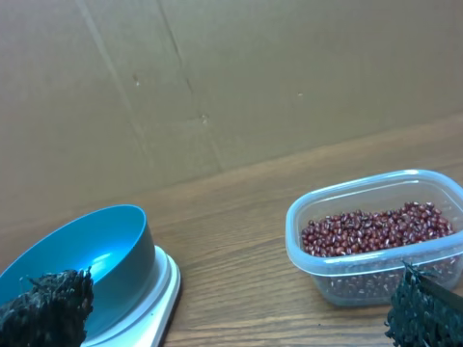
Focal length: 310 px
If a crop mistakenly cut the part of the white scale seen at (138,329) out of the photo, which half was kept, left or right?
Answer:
Right
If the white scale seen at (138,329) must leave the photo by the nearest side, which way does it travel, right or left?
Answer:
Left
